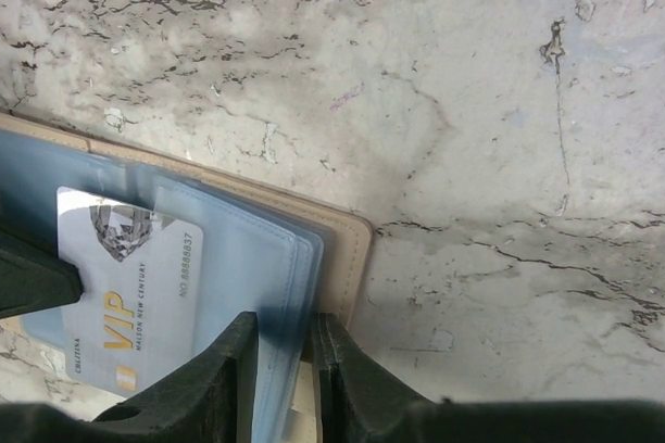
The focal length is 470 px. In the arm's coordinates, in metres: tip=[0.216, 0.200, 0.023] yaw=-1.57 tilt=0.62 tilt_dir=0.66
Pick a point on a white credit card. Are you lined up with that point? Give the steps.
White credit card: pixel (133, 249)
Spot straight below the gripper: (286, 321)
Error right in the picture ~ -0.056 m
Error up in the picture ~ 0.018 m
Picture right, in the arm's axes = (cos(yaw), sin(yaw)) = (cos(-1.57), sin(-1.57)) = (0.001, -1.000)
Picture up, in the arm's axes = (-sin(yaw), cos(yaw)) = (1.000, 0.001)
Move = error right * picture right + error up * picture up = -0.056 * (0.001, -1.000) + 0.018 * (1.000, 0.001) = (0.018, 0.056) m
Goal = tip + move = (0.216, 0.200) + (0.018, 0.056) = (0.234, 0.256) m
Distance to move = sqrt(0.018**2 + 0.056**2) = 0.059 m
Lined up (within 0.02 m)? 0.059 >= 0.02, so no
